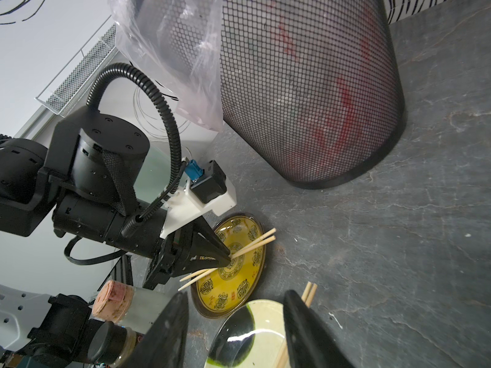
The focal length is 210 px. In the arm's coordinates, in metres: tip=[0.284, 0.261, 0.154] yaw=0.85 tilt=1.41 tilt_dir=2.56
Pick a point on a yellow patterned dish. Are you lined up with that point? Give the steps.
Yellow patterned dish: pixel (221, 292)
Going straight down, the gripper lands at: (356, 367)
Error right in the picture ≈ -0.149 m
Error up in the picture ≈ 0.098 m
Picture right, in the arm's axes = (cos(yaw), sin(yaw)) = (cos(0.85), sin(0.85)) = (0.660, 0.751)
Picture up, in the arm's axes = (-sin(yaw), cos(yaw)) = (-0.751, 0.660)
Move = error right × picture right + error up × picture up = -0.149 × (0.660, 0.751) + 0.098 × (-0.751, 0.660) = (-0.172, -0.047) m
New position = tip + move = (0.284, 0.261) + (-0.172, -0.047) = (0.112, 0.214) m
Distance to move = √((-0.172)² + (-0.047)²) = 0.178 m
Lined up (within 0.02 m)? 0.178 ≥ 0.02, so no
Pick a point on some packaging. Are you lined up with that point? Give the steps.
Packaging: pixel (180, 62)
Going straight down, the gripper lands at: (356, 367)
Error right in the picture ≈ 0.005 m (measured parallel to the ground, though from here the point appears left of the landing spot)
Error up in the picture ≈ 0.158 m
Picture right, in the arm's axes = (cos(yaw), sin(yaw)) = (cos(0.85), sin(0.85)) = (0.660, 0.751)
Picture up, in the arm's axes = (-sin(yaw), cos(yaw)) = (-0.751, 0.660)
Move = error right × picture right + error up × picture up = 0.005 × (0.660, 0.751) + 0.158 × (-0.751, 0.660) = (-0.115, 0.108) m
New position = tip + move = (0.284, 0.261) + (-0.115, 0.108) = (0.169, 0.369) m
Distance to move = √((-0.115)² + 0.108²) = 0.158 m
Lined up (within 0.02 m)? 0.158 ≥ 0.02, so no
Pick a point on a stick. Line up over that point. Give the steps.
Stick: pixel (262, 239)
Going straight down, the gripper lands at: (356, 367)
Error right in the picture ≈ -0.062 m
Error up in the picture ≈ 0.134 m
Picture right, in the arm's axes = (cos(yaw), sin(yaw)) = (cos(0.85), sin(0.85)) = (0.660, 0.751)
Picture up, in the arm's axes = (-sin(yaw), cos(yaw)) = (-0.751, 0.660)
Move = error right × picture right + error up × picture up = -0.062 × (0.660, 0.751) + 0.134 × (-0.751, 0.660) = (-0.142, 0.042) m
New position = tip + move = (0.284, 0.261) + (-0.142, 0.042) = (0.142, 0.303) m
Distance to move = √((-0.142)² + 0.042²) = 0.148 m
Already lined up (within 0.02 m)? 0.148 ≥ 0.02, so no
